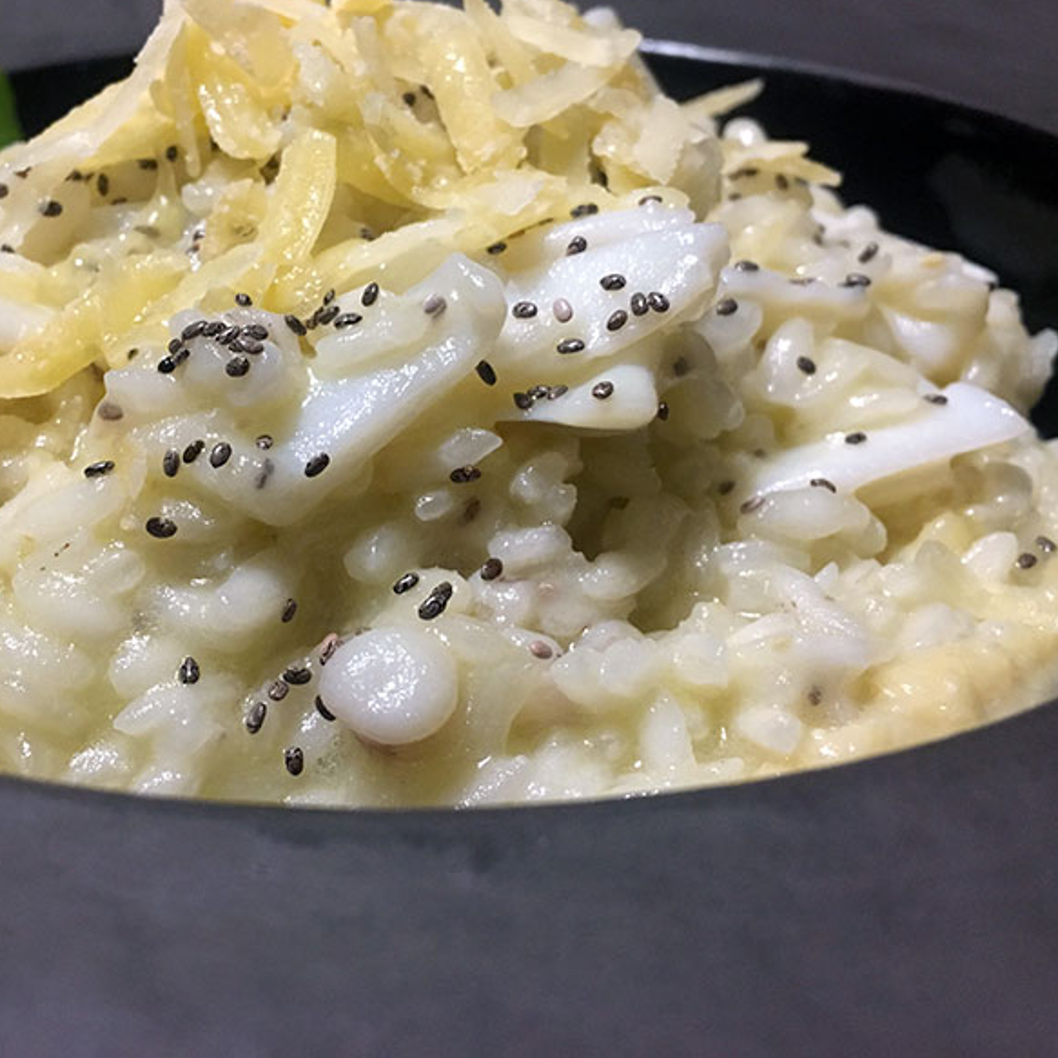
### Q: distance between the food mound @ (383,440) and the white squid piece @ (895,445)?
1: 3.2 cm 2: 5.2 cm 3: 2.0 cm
2

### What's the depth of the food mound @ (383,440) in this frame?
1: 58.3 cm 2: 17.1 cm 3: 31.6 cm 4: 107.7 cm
2

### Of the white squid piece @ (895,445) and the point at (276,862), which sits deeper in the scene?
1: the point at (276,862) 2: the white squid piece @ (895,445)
2

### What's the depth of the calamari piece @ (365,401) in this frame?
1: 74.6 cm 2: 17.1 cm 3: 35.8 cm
2

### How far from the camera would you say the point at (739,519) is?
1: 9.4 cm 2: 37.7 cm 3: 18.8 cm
3

